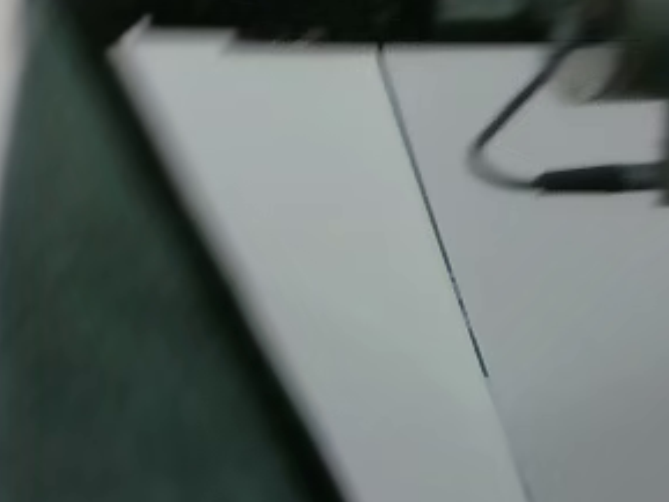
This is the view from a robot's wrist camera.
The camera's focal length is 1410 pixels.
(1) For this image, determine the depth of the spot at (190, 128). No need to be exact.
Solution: around 80 centimetres
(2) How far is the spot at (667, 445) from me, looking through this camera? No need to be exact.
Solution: around 83 centimetres
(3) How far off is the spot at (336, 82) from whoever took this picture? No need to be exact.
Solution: around 93 centimetres
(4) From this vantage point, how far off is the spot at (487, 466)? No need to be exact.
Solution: around 86 centimetres
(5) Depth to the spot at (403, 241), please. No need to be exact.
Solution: around 90 centimetres
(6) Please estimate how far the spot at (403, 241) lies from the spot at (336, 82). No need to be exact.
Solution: around 12 centimetres
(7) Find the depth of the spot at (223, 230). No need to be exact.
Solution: around 78 centimetres
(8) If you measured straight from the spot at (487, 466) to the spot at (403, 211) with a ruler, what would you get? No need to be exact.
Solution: around 17 centimetres
